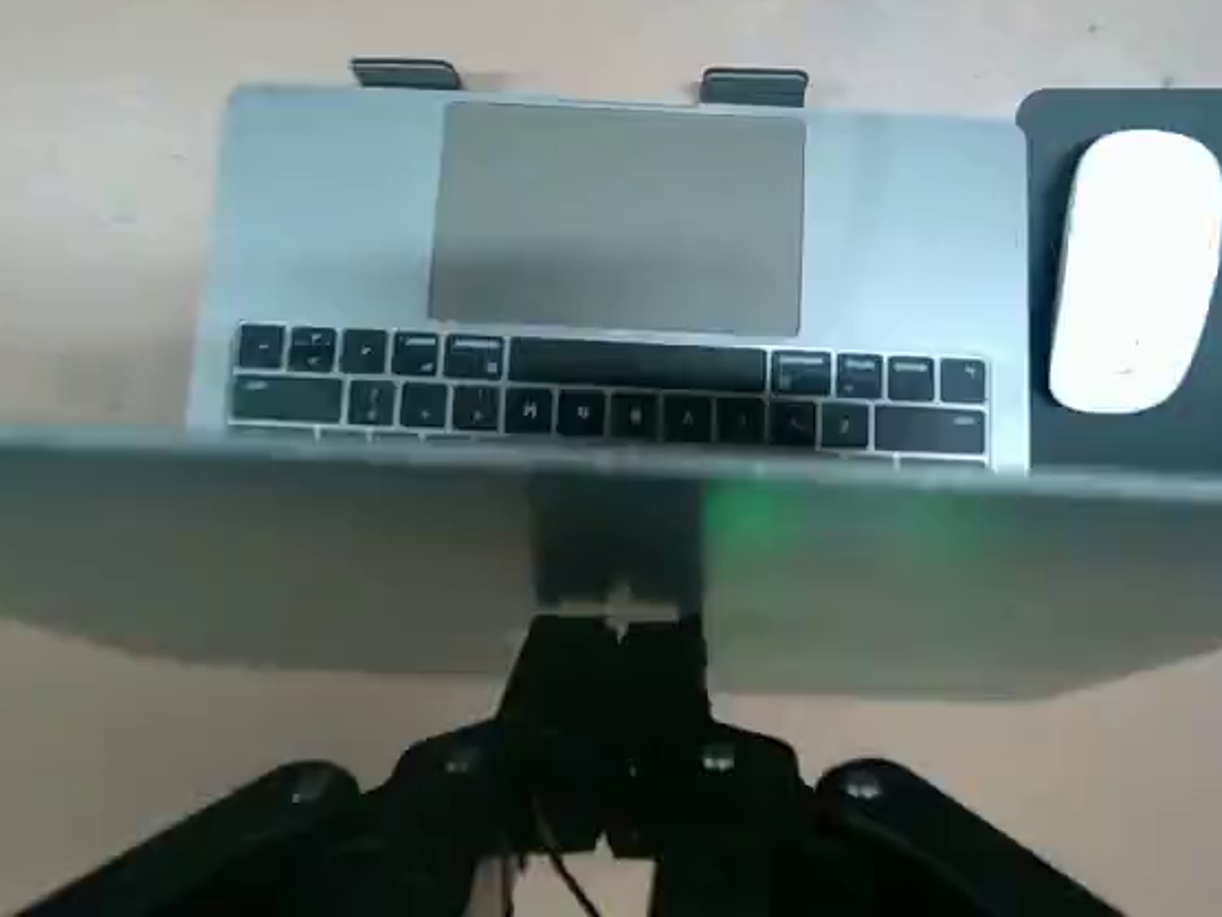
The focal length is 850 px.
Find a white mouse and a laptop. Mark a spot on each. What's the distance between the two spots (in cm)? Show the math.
White mouse: at (1139, 269), depth ≈ 32.7 cm
Laptop: at (730, 280), depth ≈ 30.9 cm
Gap in the image plane ≈ 16.0 cm
Depth gap = 32.7 - 30.9 = 1.8 cm
Straight-line distance = √(gap in the image plane² + depth gap²) = √(16.0² + 1.8²) = 16.1 cm
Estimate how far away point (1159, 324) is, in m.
0.333
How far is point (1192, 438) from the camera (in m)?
0.366
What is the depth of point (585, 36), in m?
0.339
